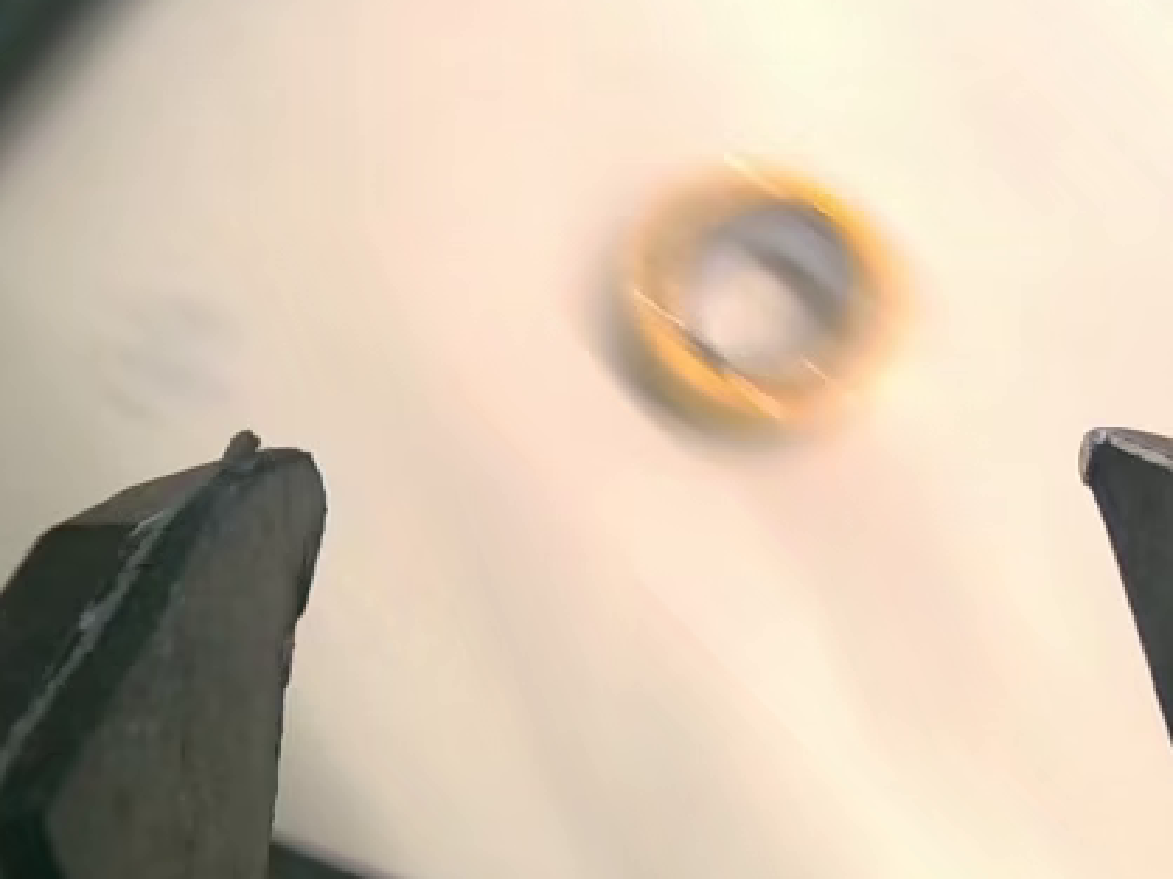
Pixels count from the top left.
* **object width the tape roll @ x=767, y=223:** 2.0 inches
